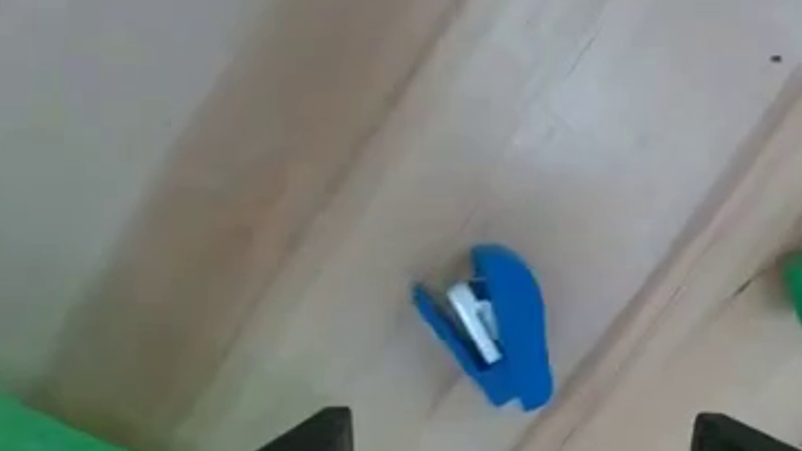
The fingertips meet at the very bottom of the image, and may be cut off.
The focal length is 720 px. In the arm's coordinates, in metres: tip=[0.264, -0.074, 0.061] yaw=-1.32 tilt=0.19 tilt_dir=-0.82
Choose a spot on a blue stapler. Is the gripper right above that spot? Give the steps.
Blue stapler: pixel (487, 321)
Where the gripper would land: (459, 329)
Gap right in the picture ≈ 0.007 m
Gap up in the picture ≈ 0.001 m
Picture right, in the arm's axes = (cos(yaw), sin(yaw)) = (cos(-1.32), sin(-1.32)) = (0.248, -0.969)
Picture up, in the arm's axes = (-sin(yaw), cos(yaw)) = (0.969, 0.248)
Move = gap right · picture right + gap up · picture up = 0.007 · (0.248, -0.969) + 0.001 · (0.969, 0.248) = (0.003, -0.007) m
Target = tip + move = (0.264, -0.074) + (0.003, -0.007) = (0.267, -0.081) m
Distance to move = √(0.003² + (-0.007)²) = 0.008 m
Lined up (within 0.02 m)? 0.008 < 0.02, so yes
